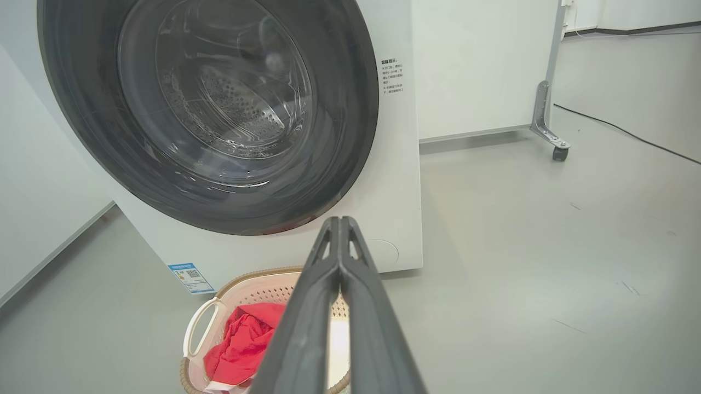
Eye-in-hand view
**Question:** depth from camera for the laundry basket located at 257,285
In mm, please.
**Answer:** 561 mm

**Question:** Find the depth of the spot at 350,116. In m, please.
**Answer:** 0.408 m

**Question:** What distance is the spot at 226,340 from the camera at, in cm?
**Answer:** 48.0 cm

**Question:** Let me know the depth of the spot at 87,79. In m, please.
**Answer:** 0.382 m

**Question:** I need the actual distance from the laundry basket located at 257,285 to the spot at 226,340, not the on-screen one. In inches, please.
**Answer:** 4.6 in

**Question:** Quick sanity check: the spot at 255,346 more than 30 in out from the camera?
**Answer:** No

